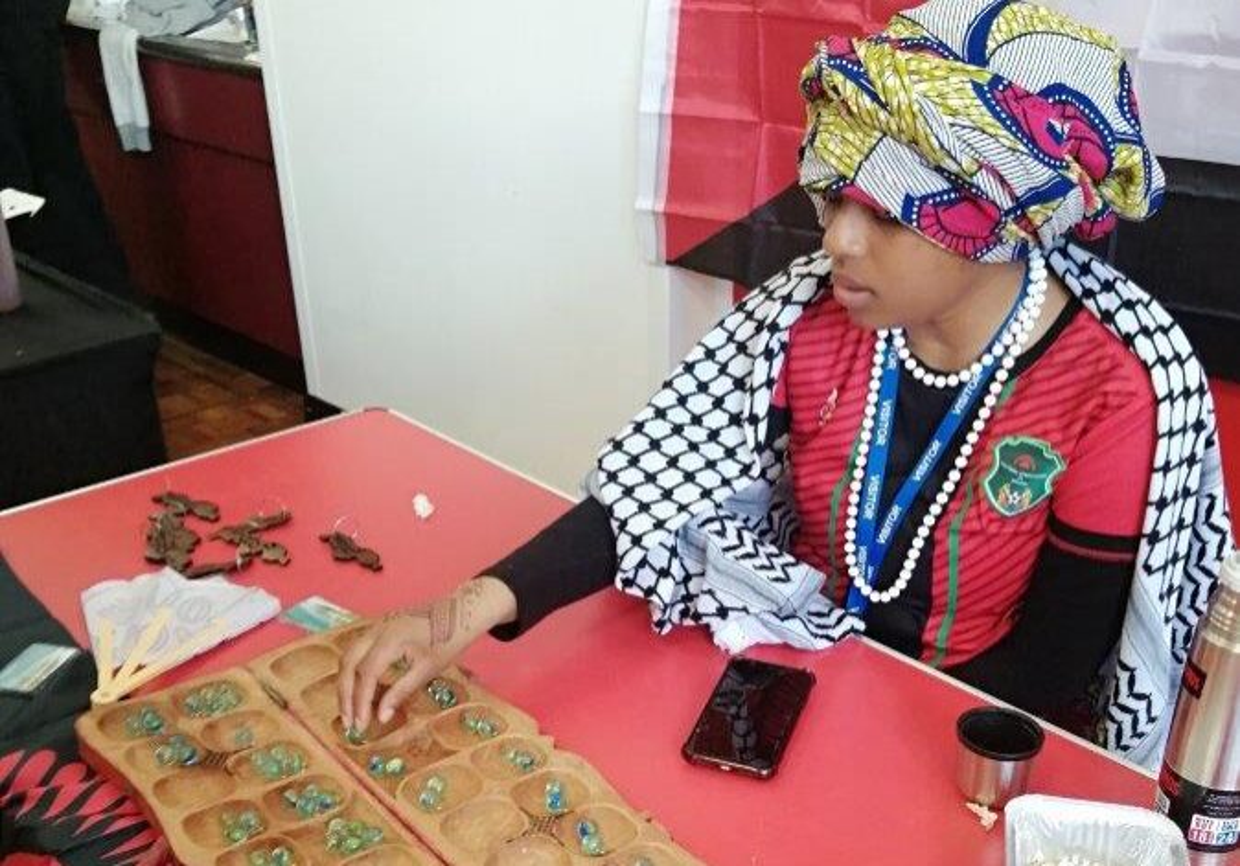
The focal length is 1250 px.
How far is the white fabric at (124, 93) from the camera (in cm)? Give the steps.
Edges: (116, 20), (133, 152)
Real size across the view ≈ 38.0 cm
Size in pixels = √((133 − 116)² + (152 − 20)²) = 133 px
Depth = focal length × real size ÷ size in pixels = 1250 × 38.0 ÷ 133 = 357.1 cm
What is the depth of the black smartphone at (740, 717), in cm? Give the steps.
Edges: (771, 662), (724, 770)
Real size across the view ≈ 9.8 cm
Size in pixels = √((771 − 724)² + (770 − 662)²) = 118 px
Depth = focal length × real size ÷ size in pixels = 1250 × 9.8 ÷ 118 = 103.8 cm
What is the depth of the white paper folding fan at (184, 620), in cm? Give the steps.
Edges: (88, 636), (276, 598)
Real size across the view ≈ 18.5 cm
Size in pixels = √((276 − 88)² + (636 − 598)²) = 192 px
Depth = focal length × real size ÷ size in pixels = 1250 × 18.5 ÷ 192 = 120.4 cm
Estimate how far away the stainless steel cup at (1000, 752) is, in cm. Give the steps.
Edges: (995, 705), (995, 812)
Real size across the view ≈ 7.9 cm
Size in pixels = 812 − 705 = 107 px
Depth = focal length × real size ÷ size in pixels = 1250 × 7.9 ÷ 107 = 92.3 cm
